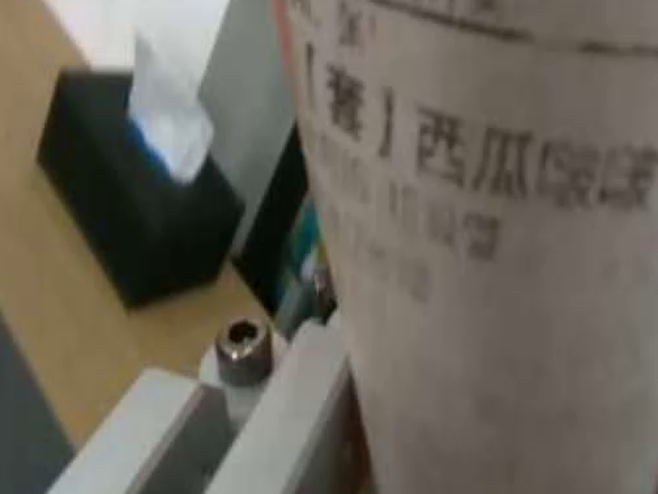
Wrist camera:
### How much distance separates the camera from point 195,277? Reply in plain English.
The distance between the lens and point 195,277 is 0.734 m.

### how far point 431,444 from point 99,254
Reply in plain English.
The estimated distance from point 99,254 to point 431,444 is 0.667 m.

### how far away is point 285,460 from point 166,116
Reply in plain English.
A string stretched from point 166,116 to point 285,460 would measure 0.637 m.

